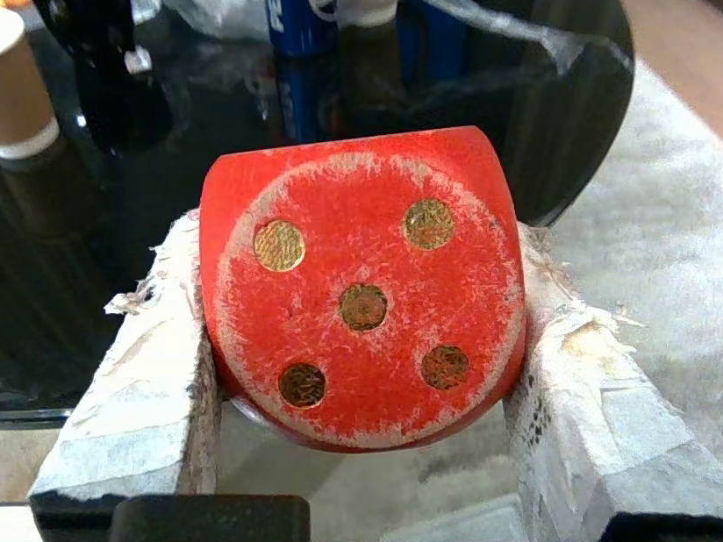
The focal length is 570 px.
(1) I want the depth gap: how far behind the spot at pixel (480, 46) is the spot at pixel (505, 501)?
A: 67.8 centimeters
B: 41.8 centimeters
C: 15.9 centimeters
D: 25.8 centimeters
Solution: C
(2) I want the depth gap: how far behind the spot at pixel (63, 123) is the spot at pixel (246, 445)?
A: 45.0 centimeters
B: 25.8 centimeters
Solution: B
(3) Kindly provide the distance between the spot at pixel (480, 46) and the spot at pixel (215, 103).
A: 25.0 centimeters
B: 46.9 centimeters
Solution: A
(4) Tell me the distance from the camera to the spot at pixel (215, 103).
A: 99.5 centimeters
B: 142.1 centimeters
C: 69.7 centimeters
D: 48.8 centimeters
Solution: D
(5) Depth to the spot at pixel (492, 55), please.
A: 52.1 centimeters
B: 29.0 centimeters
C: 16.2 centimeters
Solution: A
